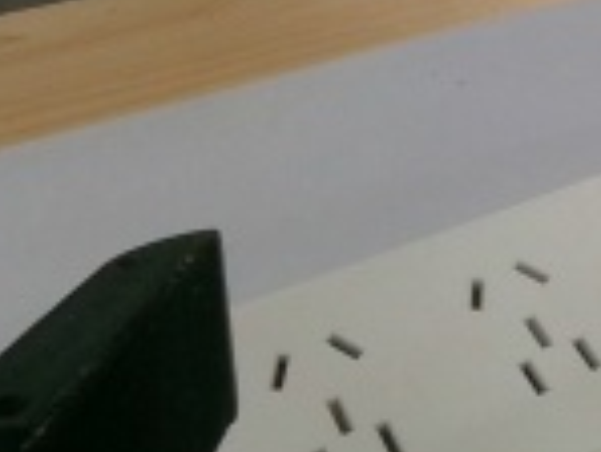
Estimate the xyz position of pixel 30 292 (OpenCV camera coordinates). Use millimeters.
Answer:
(-64, 16, 233)

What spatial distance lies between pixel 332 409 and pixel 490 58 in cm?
14.7

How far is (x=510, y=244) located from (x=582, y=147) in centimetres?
6.9

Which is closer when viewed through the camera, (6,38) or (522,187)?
(522,187)

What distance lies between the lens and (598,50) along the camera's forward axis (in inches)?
10.84

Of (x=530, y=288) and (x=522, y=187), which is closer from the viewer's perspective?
(x=530, y=288)

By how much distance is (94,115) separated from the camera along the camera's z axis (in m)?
0.307

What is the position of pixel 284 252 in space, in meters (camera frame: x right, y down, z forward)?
(-0.003, 0.007, 0.232)

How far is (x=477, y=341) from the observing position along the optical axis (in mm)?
178

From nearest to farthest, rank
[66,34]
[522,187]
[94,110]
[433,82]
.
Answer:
1. [522,187]
2. [433,82]
3. [94,110]
4. [66,34]

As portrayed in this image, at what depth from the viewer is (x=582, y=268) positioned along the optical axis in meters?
0.187

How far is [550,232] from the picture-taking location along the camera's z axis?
19.5 cm

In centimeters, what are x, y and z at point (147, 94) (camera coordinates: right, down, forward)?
(-4.9, -4.4, 31.1)

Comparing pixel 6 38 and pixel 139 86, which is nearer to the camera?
pixel 139 86

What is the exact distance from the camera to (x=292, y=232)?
236mm

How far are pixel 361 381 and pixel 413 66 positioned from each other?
0.434 ft

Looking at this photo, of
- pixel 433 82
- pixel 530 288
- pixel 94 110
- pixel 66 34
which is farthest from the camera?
pixel 66 34

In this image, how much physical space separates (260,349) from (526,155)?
0.107 metres

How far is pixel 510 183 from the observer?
24.0 centimetres

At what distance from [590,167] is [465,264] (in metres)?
0.072

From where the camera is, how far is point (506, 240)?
19.5 centimetres

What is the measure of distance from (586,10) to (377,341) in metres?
0.169

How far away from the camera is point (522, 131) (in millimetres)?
253
